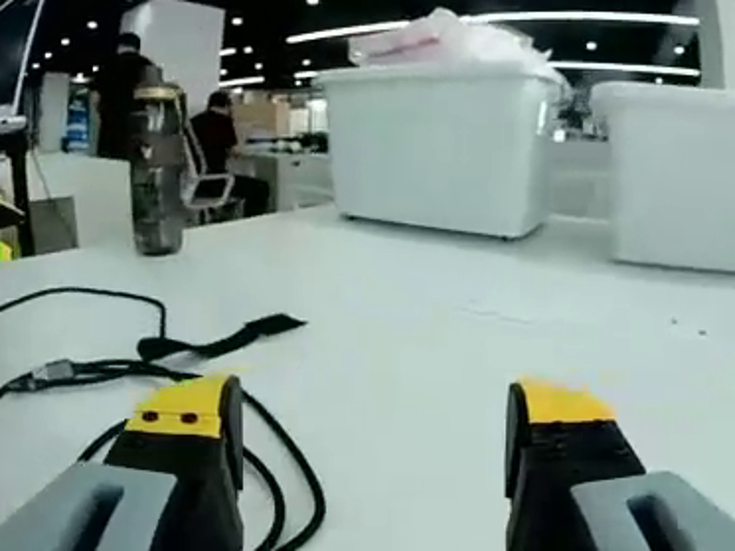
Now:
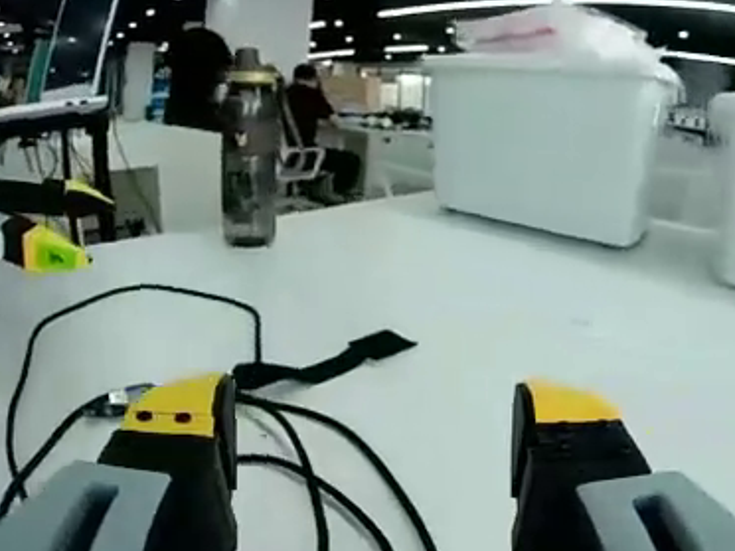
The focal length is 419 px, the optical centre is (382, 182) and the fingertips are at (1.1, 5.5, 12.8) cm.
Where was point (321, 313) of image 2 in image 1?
[223, 305]
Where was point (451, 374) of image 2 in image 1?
[348, 352]
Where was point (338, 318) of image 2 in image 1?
[238, 307]
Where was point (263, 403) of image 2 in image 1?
[170, 374]
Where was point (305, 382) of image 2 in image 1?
[203, 354]
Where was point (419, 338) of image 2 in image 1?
[310, 319]
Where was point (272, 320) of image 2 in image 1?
[177, 311]
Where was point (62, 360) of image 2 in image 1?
out of view
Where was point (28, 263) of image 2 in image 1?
out of view
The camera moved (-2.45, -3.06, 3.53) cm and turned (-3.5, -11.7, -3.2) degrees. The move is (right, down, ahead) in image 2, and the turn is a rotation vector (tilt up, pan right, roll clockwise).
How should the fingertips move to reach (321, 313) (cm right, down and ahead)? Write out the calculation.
In image 1: (223, 305)
Lens distortion: too large to triangulate
Depth ~ 35.1 cm
Right of the camera ~ -5.4 cm
Down from the camera ~ 11.4 cm
From the fingertips = (right, down, depth) - fingertips = (-5.4, 11.4, 35.1) - (1.1, 5.5, 12.8) = (-6.5, 5.9, 22.3) cm
Would closing now pinch that exact spot? no
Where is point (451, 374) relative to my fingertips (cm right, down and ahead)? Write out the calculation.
In image 1: (348, 352)
Lens distortion: too large to triangulate
Depth ~ 26.9 cm
Right of the camera ~ 4.8 cm
Down from the camera ~ 13.5 cm
From the fingertips = (right, down, depth) - fingertips = (4.8, 13.5, 26.9) - (1.1, 5.5, 12.8) = (3.7, 8.0, 14.1) cm
Would closing now pinch that exact spot? no
